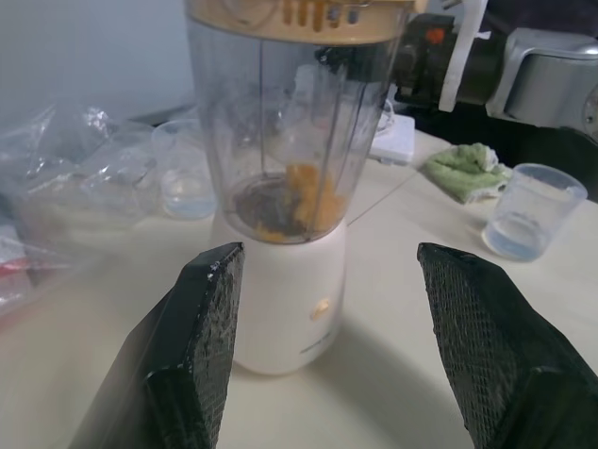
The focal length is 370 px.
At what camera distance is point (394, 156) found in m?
0.67

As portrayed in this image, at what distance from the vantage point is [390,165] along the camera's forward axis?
67.8 centimetres

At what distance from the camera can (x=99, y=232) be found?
18.26 inches

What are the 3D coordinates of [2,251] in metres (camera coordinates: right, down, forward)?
(-0.291, 0.026, 0.359)

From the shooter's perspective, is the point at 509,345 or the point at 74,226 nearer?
the point at 509,345

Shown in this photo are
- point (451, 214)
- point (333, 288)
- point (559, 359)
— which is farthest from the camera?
point (451, 214)

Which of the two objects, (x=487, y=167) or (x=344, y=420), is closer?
(x=344, y=420)

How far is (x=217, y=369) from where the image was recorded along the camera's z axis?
0.07 metres

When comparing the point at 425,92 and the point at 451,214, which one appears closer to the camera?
the point at 425,92

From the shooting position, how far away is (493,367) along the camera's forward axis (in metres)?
0.07

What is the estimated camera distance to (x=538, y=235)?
19.46 inches

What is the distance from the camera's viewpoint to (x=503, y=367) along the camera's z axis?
2.47 inches

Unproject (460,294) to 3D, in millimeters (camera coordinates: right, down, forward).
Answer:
(35, 15, 79)

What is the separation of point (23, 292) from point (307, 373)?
0.28 m

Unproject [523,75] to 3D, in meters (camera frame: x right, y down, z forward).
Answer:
(0.152, -0.101, 0.250)

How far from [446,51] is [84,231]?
44.2 cm

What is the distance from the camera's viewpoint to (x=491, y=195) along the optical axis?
0.62m

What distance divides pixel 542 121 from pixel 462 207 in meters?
0.35

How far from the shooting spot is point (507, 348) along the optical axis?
0.06 metres

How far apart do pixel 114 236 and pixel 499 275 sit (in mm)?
474

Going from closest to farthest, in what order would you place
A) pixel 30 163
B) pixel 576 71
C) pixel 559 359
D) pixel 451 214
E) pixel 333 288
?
pixel 559 359 < pixel 576 71 < pixel 333 288 < pixel 30 163 < pixel 451 214

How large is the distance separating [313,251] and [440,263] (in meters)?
0.19

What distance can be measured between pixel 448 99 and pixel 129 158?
0.41m
